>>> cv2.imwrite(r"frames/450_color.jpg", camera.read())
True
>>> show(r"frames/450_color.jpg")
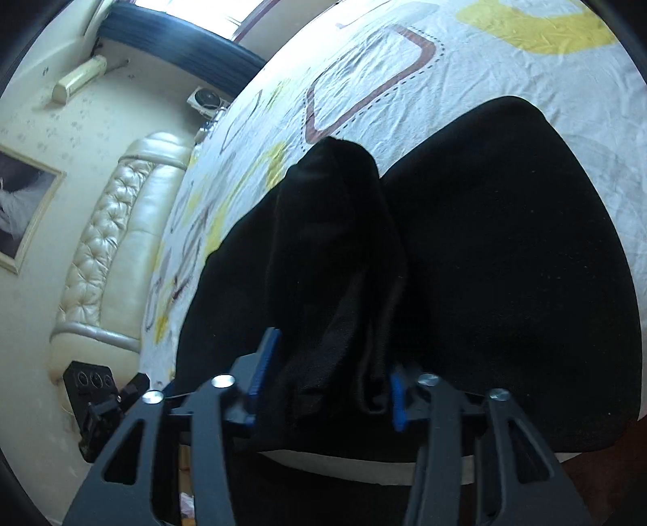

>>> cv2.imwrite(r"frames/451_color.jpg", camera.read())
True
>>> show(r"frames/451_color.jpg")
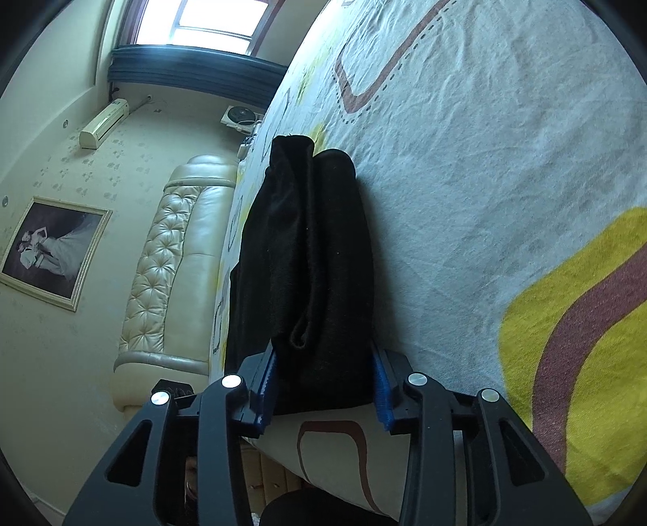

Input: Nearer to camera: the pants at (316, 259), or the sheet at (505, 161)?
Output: The sheet.
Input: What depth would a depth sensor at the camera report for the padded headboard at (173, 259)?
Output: Around 1.213 metres.
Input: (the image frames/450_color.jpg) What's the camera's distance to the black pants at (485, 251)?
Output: Around 0.097 metres.
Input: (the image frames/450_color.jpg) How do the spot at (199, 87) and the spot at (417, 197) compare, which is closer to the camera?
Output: The spot at (417, 197).
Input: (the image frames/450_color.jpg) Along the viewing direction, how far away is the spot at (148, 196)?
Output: Around 1.171 metres.
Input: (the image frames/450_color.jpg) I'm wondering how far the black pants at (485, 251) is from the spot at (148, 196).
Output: Around 1.641 metres.
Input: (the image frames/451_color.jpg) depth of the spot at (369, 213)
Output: Around 0.149 metres.
